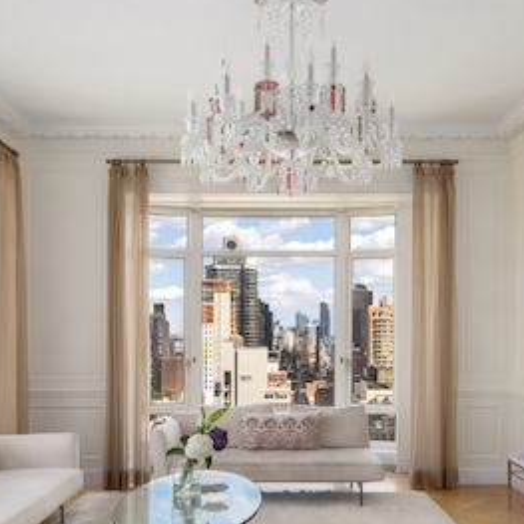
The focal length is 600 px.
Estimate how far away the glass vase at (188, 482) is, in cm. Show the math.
Opposite edges: (189, 462), (184, 508)
Physical size ≈ 24.9 cm
Apparent size = √((189 − 184)² + (508 − 462)²) = 46 px
Distance from the camera = focal length × physical size / apparent size = 600 × 24.9 / 46 = 324.8 cm
